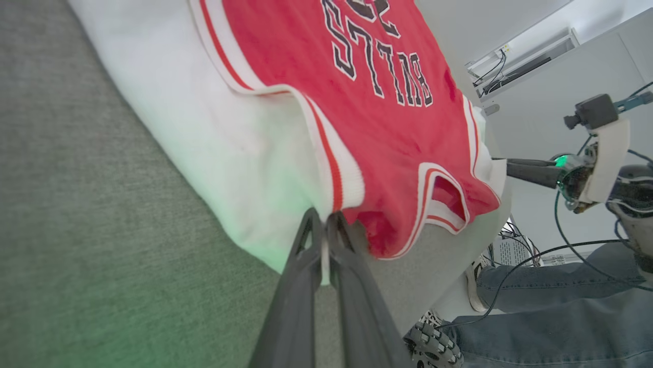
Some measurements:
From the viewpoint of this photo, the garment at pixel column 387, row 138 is 0.190 m away.
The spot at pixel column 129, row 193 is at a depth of 0.092 m.
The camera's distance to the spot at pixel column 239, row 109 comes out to 0.113 m.
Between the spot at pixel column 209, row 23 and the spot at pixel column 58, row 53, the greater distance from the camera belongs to the spot at pixel column 209, row 23.
